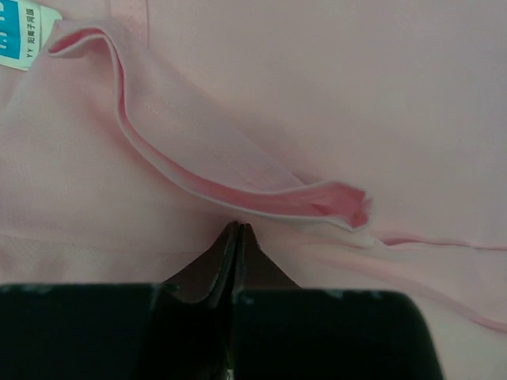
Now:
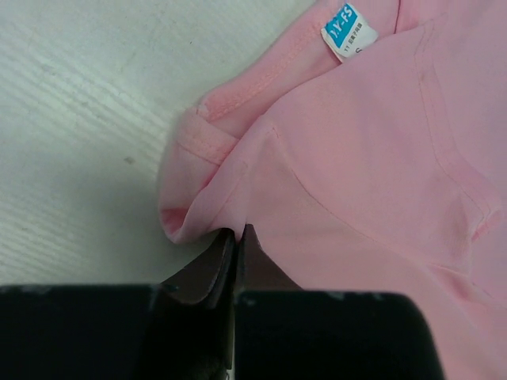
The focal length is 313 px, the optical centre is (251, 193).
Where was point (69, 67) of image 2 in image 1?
out of view
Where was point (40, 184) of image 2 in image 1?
out of view
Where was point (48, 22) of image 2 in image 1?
out of view
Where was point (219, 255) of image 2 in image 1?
on the gripper
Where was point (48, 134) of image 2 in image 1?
out of view
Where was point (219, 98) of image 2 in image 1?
out of view
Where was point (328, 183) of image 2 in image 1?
hidden
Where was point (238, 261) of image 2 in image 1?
on the gripper
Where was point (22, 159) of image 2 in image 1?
out of view
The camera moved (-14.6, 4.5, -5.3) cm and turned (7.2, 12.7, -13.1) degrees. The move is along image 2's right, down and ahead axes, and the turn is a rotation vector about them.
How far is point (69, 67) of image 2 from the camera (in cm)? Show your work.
Match in image 1: out of view, so can't triangulate
Estimated depth ~ 11.9 cm
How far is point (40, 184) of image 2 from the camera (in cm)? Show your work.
Match in image 1: out of view, so can't triangulate
Estimated depth ~ 11.9 cm
